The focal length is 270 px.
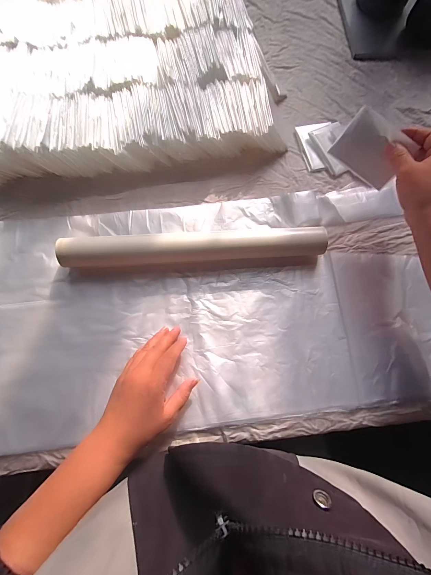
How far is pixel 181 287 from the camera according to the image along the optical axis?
386 mm

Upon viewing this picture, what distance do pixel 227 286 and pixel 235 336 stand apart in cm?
7.0

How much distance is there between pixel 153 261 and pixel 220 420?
228mm

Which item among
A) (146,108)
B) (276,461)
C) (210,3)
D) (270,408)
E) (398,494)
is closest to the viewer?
(276,461)

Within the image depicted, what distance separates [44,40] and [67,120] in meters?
0.15

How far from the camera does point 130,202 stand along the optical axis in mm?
413

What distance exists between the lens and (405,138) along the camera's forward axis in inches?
13.01

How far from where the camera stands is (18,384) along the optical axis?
34.3cm

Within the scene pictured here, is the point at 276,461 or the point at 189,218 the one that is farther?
the point at 189,218

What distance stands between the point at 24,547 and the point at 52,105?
50.1 centimetres

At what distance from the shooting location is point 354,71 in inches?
19.41

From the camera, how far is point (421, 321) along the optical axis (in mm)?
380

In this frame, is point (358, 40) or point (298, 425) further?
point (358, 40)

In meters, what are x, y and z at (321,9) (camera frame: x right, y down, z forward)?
(0.207, -0.541, 0.528)

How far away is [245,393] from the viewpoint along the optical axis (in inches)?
13.87

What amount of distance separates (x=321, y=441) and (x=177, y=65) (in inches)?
26.62

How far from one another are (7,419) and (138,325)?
190 mm

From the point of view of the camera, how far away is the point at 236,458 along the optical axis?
0.18 metres

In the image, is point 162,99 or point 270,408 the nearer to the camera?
point 270,408

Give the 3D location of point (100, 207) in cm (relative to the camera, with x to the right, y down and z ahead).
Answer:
(-17.2, -12.0, 40.7)

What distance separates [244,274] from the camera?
1.291ft

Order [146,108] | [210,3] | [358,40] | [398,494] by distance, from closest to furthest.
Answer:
[398,494]
[146,108]
[210,3]
[358,40]

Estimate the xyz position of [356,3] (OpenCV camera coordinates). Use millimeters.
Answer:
(277, -557, 533)
